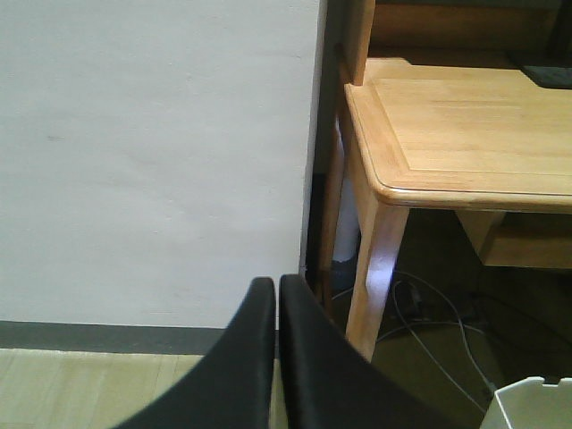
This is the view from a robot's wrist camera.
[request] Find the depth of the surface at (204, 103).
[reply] 75.2 centimetres
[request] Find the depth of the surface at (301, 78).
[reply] 72.1 centimetres
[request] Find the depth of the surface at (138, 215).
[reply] 89.9 centimetres
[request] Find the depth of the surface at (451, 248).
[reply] 154.7 centimetres
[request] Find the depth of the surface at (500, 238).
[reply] 53.8 centimetres
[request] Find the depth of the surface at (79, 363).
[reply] 111.0 centimetres
